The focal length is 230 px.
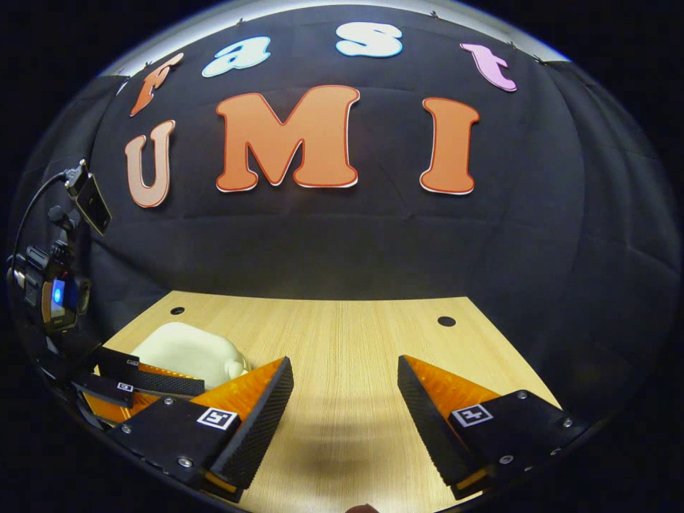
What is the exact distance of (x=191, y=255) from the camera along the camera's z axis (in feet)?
1.899

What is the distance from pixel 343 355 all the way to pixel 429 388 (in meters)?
0.403

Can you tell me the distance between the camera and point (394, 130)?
43.4 cm

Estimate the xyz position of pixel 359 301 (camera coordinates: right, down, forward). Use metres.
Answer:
(0.052, 0.153, 0.668)

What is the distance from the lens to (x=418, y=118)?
1.368ft

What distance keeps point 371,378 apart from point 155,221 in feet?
2.492

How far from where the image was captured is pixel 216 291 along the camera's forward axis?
0.643m

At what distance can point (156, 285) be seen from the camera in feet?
2.023

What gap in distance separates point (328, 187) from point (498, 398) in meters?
0.512

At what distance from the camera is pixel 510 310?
670 mm

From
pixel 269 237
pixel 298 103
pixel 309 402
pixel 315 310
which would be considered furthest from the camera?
pixel 315 310

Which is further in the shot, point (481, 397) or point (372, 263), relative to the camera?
point (372, 263)

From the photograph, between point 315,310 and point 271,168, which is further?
point 315,310

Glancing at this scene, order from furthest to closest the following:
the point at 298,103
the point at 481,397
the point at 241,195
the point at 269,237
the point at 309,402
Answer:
the point at 269,237 → the point at 241,195 → the point at 298,103 → the point at 309,402 → the point at 481,397

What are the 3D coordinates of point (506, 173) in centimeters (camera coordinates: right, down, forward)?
(44.5, -25.9, 45.9)

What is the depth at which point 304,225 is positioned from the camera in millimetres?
545

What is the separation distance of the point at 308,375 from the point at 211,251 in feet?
1.489

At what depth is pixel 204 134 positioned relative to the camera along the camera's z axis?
1.408 feet

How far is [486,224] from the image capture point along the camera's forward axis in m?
0.530

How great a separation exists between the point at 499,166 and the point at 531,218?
0.727 ft

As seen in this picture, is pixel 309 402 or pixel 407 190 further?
pixel 407 190

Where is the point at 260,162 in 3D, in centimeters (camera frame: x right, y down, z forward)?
(-19.0, -25.0, 46.9)

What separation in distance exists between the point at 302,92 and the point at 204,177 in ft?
1.124
